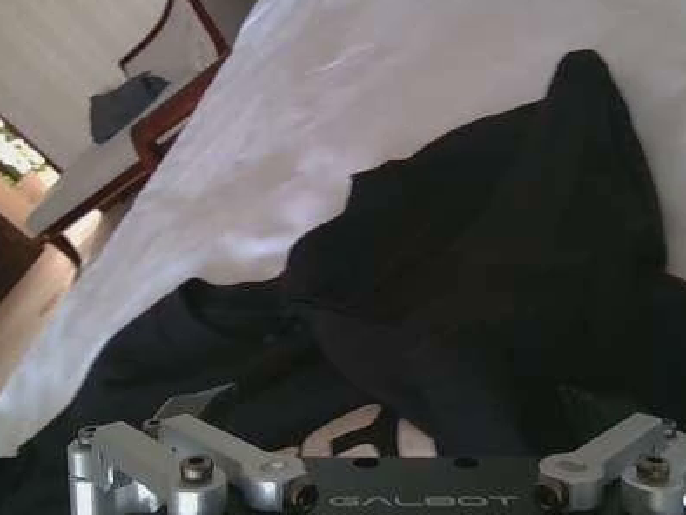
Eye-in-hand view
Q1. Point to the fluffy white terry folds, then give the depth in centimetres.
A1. I'd need a view that shows the fluffy white terry folds, and this one doesn't.

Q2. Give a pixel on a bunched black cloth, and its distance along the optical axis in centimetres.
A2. (514, 256), 27.6 centimetres

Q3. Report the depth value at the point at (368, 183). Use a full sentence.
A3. The depth of the point at (368, 183) is 40.7 centimetres.

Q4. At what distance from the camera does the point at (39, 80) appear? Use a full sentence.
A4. From the lens, the point at (39, 80) is about 395.2 centimetres away.

